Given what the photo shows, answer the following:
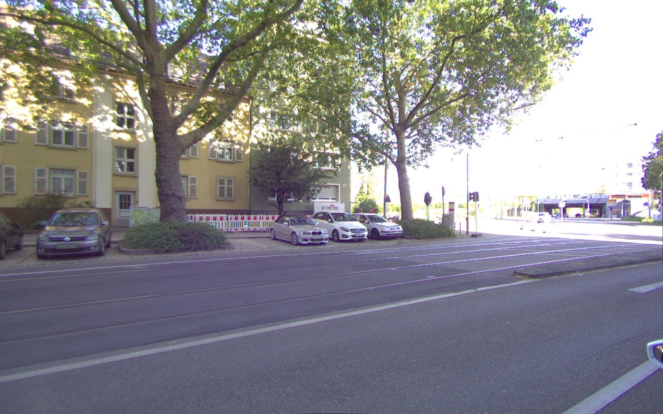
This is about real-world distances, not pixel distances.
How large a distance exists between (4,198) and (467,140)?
3075 cm

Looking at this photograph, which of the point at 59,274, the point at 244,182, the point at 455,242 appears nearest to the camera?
the point at 59,274

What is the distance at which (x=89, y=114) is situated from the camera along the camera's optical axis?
2223cm

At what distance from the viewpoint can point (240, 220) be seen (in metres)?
21.3

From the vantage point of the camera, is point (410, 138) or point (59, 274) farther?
point (410, 138)

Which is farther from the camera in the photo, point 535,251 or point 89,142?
point 89,142

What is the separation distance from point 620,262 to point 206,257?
11789 millimetres

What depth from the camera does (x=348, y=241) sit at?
1701cm

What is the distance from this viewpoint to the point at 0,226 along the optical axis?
10906 millimetres

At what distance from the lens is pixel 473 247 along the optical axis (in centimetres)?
1329

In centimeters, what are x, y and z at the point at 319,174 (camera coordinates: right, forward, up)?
(-116, 2626, 259)

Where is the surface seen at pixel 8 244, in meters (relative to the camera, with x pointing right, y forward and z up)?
(-11.33, 11.83, -1.15)

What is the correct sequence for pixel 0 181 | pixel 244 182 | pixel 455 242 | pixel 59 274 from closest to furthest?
1. pixel 59 274
2. pixel 455 242
3. pixel 0 181
4. pixel 244 182

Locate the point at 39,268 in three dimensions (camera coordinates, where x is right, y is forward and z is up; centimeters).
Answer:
(-710, 822, -137)

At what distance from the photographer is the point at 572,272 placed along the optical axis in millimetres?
7971

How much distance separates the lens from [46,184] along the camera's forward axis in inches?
829

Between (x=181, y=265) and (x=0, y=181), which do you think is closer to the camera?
(x=181, y=265)

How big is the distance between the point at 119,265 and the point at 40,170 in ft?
59.1

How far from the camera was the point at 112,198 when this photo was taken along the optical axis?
22808mm

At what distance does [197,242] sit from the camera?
1319 cm

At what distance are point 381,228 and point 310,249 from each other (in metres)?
7.10

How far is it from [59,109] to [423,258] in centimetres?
2403

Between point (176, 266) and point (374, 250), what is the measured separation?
638 cm
